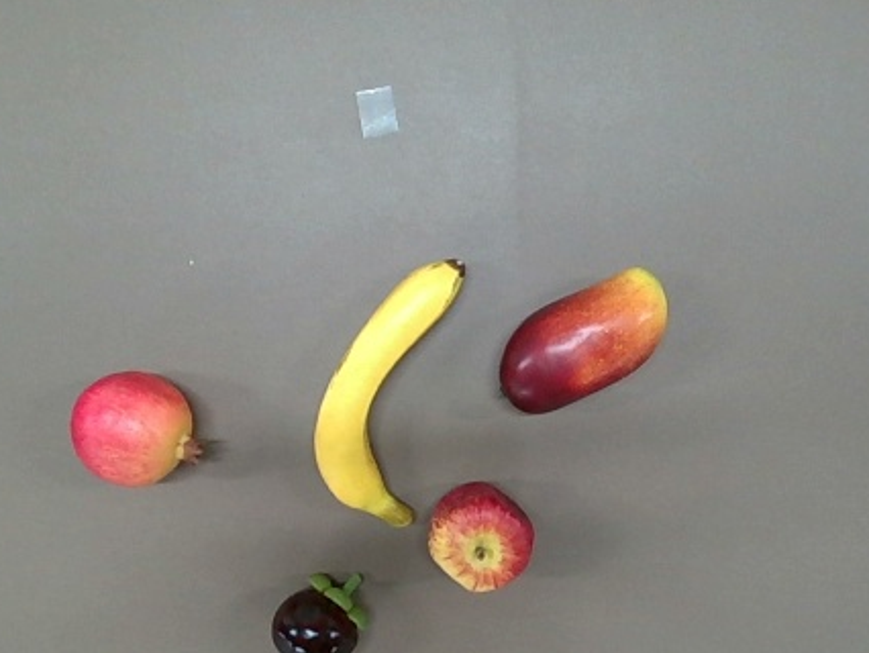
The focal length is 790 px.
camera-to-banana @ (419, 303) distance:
513 mm
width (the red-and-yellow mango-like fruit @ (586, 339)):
61 mm
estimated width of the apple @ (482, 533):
71 mm
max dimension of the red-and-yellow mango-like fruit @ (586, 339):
115 mm
